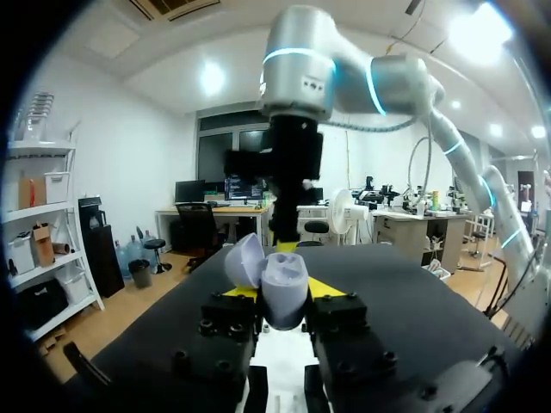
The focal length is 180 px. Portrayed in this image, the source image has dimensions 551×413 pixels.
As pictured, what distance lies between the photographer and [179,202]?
256.3 centimetres

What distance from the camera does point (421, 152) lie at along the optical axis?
236.1cm

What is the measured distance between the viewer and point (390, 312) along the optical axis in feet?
0.839

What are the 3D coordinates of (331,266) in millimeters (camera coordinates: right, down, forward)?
(142, 165, 503)

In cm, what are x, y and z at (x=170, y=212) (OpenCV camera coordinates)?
(-160.9, 2.4, 221.0)

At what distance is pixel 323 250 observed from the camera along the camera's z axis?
25.22 inches

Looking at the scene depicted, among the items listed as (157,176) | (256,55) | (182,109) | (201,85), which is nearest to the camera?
(256,55)

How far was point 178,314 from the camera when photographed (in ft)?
0.859

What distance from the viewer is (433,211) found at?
133.4 cm

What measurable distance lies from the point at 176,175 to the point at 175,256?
1368 mm

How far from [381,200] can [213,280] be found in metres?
1.702

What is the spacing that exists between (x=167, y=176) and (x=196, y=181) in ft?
1.833

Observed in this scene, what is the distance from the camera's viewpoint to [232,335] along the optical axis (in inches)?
2.41

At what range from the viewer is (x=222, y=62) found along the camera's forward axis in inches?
59.67

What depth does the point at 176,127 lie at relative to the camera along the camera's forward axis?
8.452ft

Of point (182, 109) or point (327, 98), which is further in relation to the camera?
point (182, 109)

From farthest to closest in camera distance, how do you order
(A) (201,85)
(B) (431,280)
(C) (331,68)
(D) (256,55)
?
(A) (201,85) → (D) (256,55) → (B) (431,280) → (C) (331,68)

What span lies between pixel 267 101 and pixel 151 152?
2829mm

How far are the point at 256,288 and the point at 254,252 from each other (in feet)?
0.071

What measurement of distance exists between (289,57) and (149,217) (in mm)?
2766

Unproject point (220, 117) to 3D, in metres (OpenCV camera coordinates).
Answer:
(-1.191, -1.766, 2.972)

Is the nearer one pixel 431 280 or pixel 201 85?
pixel 431 280

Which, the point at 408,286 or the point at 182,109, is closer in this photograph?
the point at 408,286
